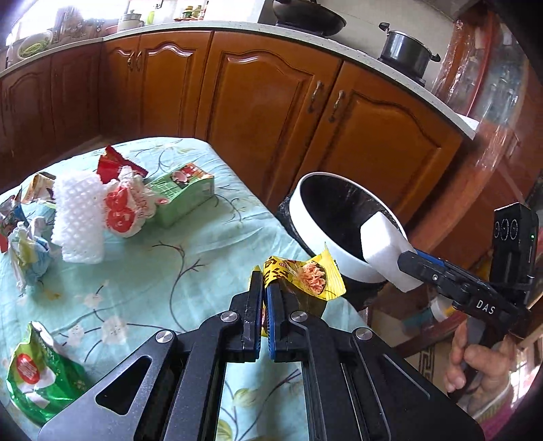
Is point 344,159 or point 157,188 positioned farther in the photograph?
point 344,159

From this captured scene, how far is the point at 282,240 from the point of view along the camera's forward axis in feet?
0.77

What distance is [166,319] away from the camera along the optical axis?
145mm

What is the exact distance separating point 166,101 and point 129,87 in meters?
0.31

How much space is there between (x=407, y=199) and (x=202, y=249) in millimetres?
669

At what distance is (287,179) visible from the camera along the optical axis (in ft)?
2.40

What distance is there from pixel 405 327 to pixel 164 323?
0.97m

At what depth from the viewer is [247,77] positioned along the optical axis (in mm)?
557

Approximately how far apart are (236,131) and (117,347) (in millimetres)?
721

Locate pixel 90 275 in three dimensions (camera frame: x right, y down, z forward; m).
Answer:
(-0.160, 0.049, 0.144)

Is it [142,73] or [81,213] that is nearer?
[81,213]

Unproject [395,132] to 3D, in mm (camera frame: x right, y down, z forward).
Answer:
(393, -264, 479)

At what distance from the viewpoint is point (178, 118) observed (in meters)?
0.75

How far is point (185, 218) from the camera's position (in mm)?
225

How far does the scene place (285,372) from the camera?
137mm

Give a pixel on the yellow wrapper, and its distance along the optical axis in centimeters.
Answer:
[306,276], 12.9 centimeters

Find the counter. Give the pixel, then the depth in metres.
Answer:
(163, 271), 0.173 metres

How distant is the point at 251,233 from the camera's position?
22.9cm

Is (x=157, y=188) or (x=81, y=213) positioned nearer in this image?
(x=81, y=213)
